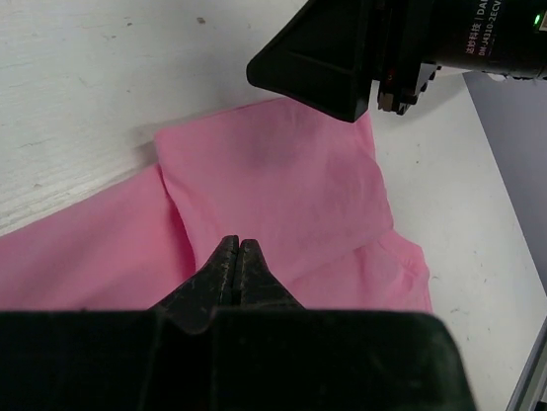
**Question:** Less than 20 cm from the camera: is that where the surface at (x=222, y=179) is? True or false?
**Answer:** false

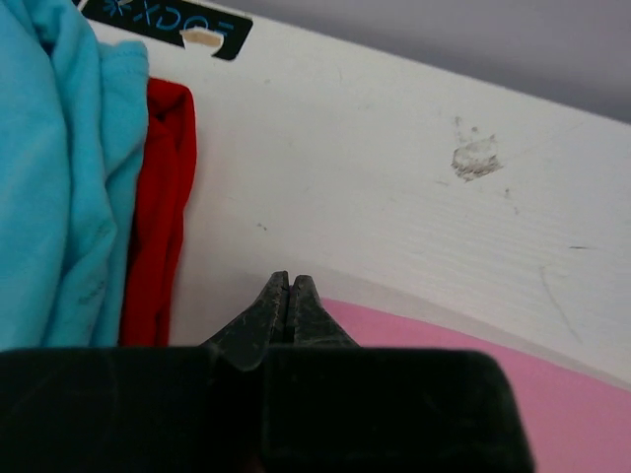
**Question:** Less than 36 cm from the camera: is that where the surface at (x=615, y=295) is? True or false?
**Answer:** true

